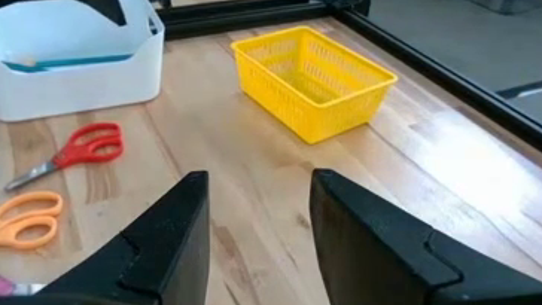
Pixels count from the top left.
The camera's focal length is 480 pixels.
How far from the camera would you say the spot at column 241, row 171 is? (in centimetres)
45.5 cm
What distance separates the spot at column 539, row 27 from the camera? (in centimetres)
302.3 cm
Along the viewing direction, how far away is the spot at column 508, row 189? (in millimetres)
469 mm
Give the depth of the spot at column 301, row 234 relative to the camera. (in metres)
0.400 m
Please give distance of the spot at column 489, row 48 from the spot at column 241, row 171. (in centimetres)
262.5 cm
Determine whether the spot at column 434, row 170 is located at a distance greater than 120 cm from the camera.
no
